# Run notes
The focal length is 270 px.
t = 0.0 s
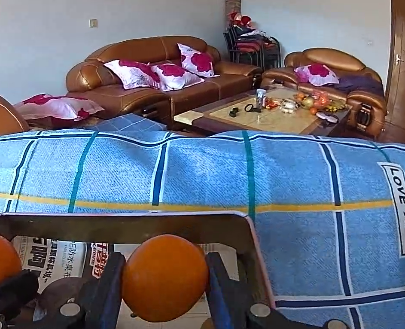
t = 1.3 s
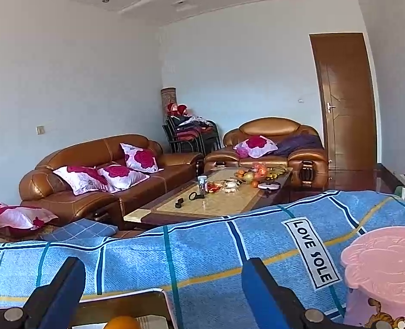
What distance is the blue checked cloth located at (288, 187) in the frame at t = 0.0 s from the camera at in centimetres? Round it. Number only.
21
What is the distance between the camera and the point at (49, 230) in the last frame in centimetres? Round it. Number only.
129
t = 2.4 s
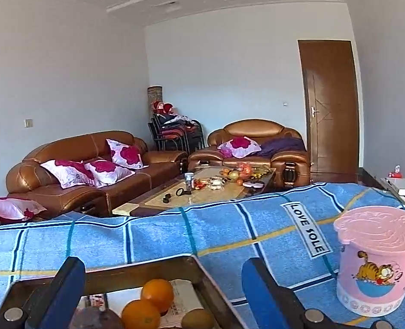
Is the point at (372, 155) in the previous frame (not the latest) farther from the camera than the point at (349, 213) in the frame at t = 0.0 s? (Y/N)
Y.
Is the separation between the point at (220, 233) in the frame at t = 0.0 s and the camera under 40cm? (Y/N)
Y.
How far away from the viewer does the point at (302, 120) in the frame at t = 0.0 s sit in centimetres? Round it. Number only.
148
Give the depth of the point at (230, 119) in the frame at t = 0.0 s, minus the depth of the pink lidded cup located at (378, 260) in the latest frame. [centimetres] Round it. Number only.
124
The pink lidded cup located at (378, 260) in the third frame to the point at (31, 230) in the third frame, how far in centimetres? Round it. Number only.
41
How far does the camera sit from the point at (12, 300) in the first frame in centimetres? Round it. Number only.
9
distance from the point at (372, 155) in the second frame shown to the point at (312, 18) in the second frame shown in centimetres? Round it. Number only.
228
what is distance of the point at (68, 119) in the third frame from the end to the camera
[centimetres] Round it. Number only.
120
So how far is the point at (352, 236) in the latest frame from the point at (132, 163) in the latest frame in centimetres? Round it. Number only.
290
